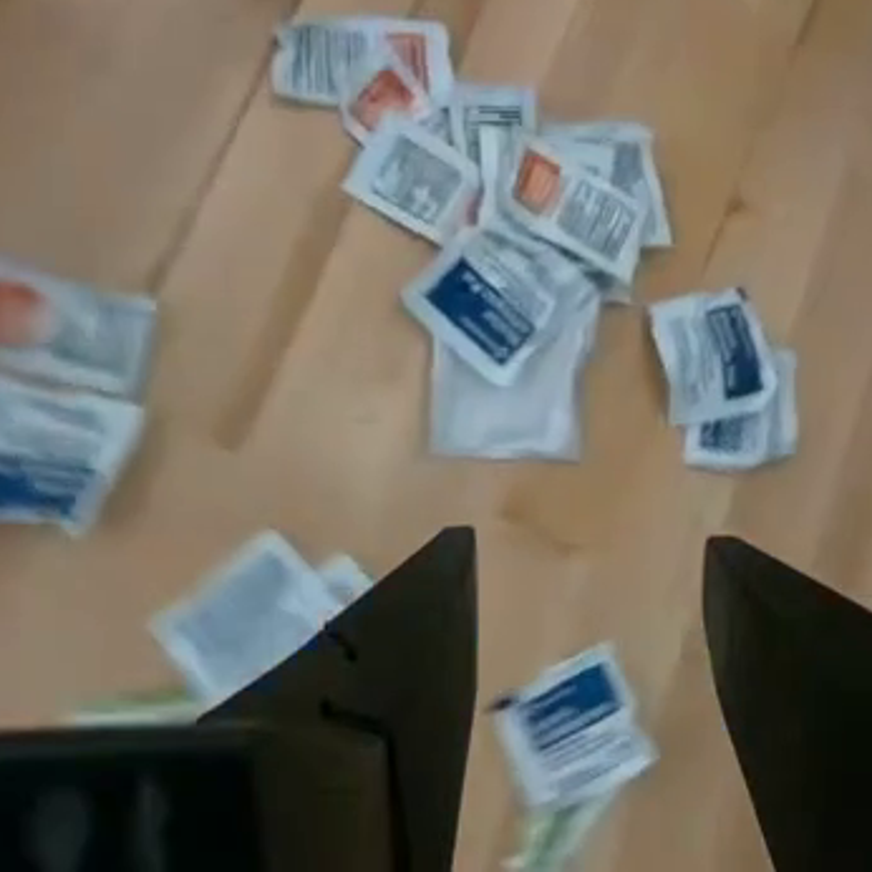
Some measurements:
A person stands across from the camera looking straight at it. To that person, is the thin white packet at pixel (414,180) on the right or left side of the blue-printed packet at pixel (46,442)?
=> Left
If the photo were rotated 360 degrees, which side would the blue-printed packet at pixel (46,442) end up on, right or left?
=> Left
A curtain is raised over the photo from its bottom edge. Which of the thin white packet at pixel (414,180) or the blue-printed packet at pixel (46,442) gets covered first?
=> The blue-printed packet
